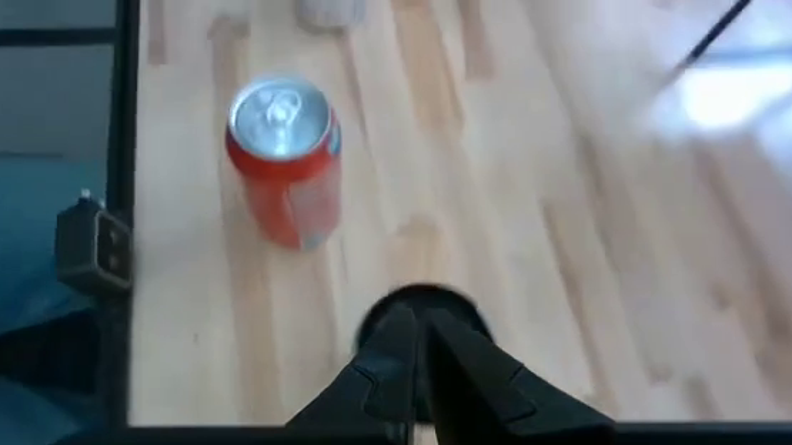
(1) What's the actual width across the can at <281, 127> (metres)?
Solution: 0.057 metres
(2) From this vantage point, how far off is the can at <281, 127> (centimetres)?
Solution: 24.7 centimetres
